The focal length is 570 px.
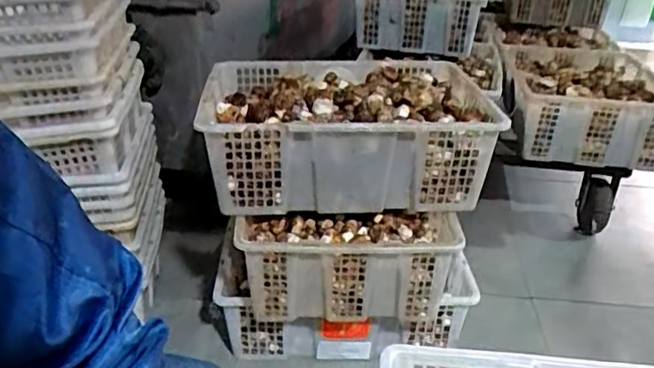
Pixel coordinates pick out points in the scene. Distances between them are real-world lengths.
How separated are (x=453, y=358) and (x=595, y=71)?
0.979 m

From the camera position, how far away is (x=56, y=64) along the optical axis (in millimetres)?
895

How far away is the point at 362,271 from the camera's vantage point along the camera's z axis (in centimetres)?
92.6

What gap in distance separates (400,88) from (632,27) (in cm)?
160.3

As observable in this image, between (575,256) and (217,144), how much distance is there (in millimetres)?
928

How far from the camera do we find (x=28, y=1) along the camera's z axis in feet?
2.787

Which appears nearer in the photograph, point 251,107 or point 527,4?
point 251,107

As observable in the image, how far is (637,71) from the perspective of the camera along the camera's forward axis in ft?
4.483

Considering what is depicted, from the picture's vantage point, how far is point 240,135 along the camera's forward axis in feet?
3.007

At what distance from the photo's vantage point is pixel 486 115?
948 mm

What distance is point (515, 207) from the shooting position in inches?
63.82

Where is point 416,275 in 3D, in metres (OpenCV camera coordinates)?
(0.144, 0.148, 0.929)

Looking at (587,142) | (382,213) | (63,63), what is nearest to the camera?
(63,63)

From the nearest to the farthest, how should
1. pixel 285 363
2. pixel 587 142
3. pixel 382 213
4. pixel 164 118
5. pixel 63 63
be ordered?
pixel 63 63, pixel 382 213, pixel 285 363, pixel 587 142, pixel 164 118

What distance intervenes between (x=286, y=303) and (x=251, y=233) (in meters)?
0.140

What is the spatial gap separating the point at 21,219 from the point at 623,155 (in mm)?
1223

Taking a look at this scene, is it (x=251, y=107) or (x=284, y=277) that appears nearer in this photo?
(x=284, y=277)

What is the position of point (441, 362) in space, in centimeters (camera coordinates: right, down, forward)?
(13.6, 21.3, 68.6)

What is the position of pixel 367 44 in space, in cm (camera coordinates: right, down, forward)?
(13.6, -46.6, 191.6)

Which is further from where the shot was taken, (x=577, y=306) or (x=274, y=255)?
(x=577, y=306)

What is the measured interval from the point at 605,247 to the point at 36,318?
1.373 m

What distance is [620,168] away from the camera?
1274 mm

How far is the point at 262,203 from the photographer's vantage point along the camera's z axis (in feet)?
3.182
